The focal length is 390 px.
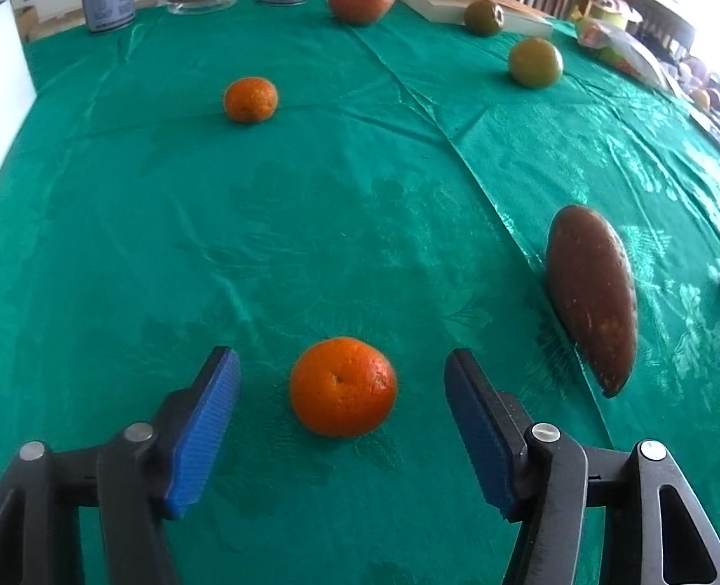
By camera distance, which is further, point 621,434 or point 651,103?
point 651,103

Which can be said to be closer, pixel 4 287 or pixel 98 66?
pixel 4 287

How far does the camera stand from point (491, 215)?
19.8cm

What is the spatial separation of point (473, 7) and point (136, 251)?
43.3cm

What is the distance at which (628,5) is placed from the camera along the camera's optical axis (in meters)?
1.288

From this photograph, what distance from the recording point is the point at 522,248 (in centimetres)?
18.8

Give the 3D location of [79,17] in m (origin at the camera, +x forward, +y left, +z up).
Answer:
(1.456, 1.693, 1.613)

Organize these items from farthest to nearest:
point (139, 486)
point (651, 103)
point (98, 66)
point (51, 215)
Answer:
point (651, 103)
point (98, 66)
point (51, 215)
point (139, 486)

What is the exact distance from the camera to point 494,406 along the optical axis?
0.088m

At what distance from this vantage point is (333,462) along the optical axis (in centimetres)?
12.3

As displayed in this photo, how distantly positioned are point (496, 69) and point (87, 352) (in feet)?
1.276

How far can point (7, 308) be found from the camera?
128mm

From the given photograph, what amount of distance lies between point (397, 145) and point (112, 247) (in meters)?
0.166

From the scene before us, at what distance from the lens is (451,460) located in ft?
0.420

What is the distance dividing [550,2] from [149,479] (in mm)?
2453

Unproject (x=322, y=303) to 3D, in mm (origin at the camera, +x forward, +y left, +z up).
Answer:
(156, 15, -5)

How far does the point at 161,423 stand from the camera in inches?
3.05

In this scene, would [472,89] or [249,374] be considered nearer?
[249,374]

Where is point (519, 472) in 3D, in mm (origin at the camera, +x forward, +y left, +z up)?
(70, -33, -38)

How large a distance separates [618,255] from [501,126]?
154 millimetres

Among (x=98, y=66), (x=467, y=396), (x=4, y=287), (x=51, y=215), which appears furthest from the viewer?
(x=98, y=66)

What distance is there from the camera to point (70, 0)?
1.465m

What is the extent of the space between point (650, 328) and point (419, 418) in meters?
0.143
